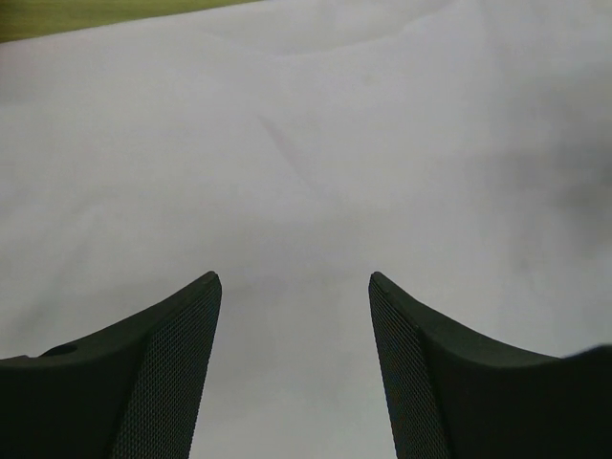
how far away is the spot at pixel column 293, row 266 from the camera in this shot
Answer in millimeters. 235
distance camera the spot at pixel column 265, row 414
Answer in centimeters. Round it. 23
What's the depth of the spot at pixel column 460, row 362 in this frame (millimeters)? 62
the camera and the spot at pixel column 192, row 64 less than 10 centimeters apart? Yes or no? No.
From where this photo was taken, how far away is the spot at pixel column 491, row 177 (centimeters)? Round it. 27
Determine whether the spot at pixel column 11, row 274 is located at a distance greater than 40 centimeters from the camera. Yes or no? No.
